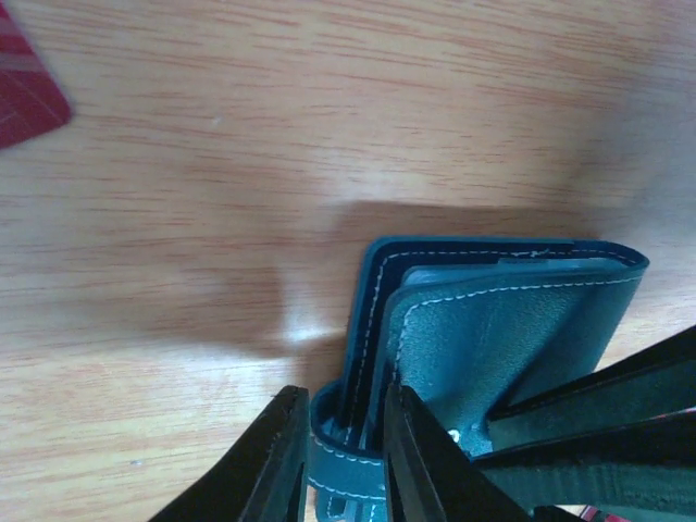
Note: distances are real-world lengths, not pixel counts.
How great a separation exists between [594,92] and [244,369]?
0.104 meters

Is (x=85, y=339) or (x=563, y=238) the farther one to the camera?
(x=563, y=238)

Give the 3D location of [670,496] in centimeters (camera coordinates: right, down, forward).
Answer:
(5.3, 3.9, 6.9)

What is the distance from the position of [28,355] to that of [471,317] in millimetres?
93

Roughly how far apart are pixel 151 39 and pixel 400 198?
0.055 metres

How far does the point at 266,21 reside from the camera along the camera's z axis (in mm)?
70

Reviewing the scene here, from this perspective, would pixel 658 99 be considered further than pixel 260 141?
Yes

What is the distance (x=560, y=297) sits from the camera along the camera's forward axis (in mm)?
101

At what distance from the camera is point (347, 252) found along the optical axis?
9.7cm

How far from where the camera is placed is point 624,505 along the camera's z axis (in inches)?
2.97

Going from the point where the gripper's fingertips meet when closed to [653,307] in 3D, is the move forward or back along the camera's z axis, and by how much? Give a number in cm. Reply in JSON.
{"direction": "forward", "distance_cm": 4.5}

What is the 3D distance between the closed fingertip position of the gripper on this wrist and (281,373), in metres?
0.021

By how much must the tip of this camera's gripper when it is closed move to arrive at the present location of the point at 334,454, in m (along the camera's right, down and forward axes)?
(-0.003, 0.011, 0.003)

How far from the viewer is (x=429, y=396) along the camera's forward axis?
10.3 cm

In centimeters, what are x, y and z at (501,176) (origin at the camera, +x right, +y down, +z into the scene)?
(3.6, -1.9, 9.8)

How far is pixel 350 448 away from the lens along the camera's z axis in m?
0.099

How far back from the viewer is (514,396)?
116 mm

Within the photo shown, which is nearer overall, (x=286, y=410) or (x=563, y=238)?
(x=286, y=410)

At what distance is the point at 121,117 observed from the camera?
0.071m

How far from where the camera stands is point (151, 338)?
9.3 centimetres

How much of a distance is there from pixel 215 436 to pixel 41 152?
7.9 centimetres

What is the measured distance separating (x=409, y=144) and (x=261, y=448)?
6.3 centimetres

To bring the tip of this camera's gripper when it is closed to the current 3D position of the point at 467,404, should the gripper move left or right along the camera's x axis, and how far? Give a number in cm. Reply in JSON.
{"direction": "right", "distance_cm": 3.1}

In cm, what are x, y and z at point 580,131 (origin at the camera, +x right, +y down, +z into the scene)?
(5.5, -3.0, 9.8)
